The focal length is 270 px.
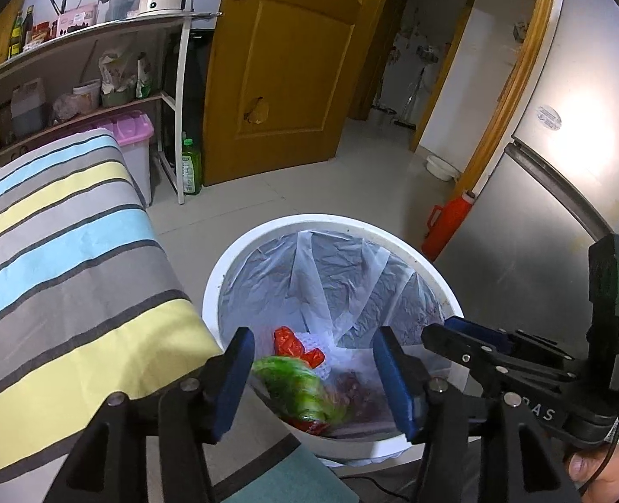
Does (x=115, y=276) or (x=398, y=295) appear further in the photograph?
(x=398, y=295)

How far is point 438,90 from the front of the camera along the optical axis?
1761mm

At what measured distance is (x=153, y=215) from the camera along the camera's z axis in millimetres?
893

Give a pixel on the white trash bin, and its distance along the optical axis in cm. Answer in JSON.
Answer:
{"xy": [229, 264], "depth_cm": 21.8}

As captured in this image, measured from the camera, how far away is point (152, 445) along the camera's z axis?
0.258 ft

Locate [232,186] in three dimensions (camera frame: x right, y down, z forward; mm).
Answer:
(-341, -288, 1125)

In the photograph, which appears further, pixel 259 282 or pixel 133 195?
pixel 259 282

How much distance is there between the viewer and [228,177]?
3.706 feet

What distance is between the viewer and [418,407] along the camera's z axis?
6.5cm

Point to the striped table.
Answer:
[57, 247]

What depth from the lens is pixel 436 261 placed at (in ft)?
1.960

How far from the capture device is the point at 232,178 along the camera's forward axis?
115.2cm

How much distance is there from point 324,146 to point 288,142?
27.2 centimetres

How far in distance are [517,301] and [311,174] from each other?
1.147 meters

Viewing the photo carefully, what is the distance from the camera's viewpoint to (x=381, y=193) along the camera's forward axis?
55.80 inches

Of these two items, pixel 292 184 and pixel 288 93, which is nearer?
pixel 288 93

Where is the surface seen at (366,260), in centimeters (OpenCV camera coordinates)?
(6.8, 1.0, 31.4)

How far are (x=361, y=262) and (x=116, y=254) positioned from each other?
25.9 cm

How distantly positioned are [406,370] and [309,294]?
10.36 inches
